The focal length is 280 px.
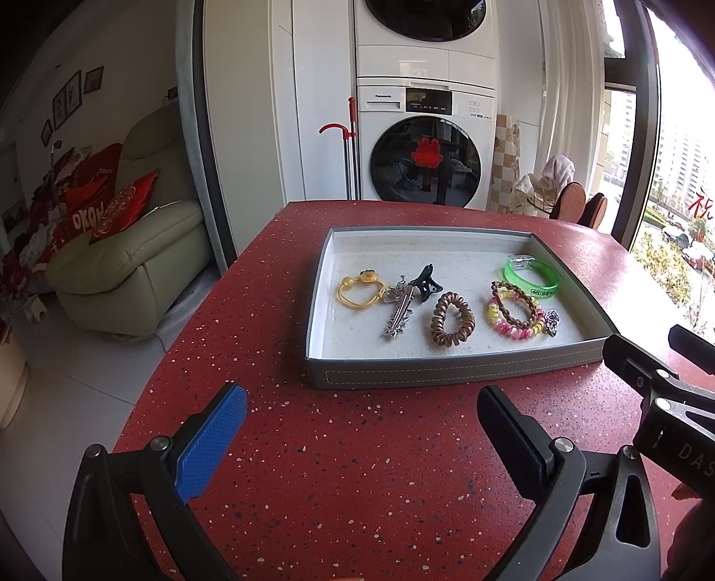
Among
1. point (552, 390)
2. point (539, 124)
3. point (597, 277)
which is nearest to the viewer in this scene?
point (552, 390)

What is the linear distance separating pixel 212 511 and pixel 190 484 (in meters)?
0.122

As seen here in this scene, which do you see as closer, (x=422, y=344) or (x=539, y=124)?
(x=422, y=344)

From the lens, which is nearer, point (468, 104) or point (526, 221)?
point (526, 221)

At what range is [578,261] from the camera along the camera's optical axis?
351 millimetres

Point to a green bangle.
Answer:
(532,279)

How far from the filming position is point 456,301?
25.3 cm

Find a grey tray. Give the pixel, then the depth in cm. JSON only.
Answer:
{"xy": [447, 373], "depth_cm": 19.1}

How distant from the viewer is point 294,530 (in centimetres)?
12.2

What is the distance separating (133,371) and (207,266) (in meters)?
0.625

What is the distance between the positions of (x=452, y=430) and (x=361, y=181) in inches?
46.80

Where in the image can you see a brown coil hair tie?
(452, 320)

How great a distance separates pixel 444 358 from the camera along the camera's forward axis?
178 mm

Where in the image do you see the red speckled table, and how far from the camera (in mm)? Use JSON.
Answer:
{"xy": [357, 469], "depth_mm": 156}

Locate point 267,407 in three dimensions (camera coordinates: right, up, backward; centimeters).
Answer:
(-7.2, -7.8, -19.4)

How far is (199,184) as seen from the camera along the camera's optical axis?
89.4 cm

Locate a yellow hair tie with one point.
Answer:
(357, 293)

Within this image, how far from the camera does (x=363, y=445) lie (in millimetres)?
169

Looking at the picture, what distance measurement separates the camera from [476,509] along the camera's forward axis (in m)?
0.126

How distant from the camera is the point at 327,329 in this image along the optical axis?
0.830 ft

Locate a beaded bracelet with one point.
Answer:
(516,315)

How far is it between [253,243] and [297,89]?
3.203ft

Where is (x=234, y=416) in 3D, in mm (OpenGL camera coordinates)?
(-48, -42, -92)
